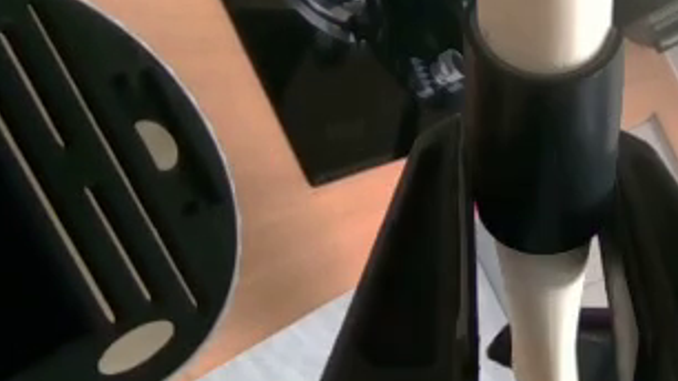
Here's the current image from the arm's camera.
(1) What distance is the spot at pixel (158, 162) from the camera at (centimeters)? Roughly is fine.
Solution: 26
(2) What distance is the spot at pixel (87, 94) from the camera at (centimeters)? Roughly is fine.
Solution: 25
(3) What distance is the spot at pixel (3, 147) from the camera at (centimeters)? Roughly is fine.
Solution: 22
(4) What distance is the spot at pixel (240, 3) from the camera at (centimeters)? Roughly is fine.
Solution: 67
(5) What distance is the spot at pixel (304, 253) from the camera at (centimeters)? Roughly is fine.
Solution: 61
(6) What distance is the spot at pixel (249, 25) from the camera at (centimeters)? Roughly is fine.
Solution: 67
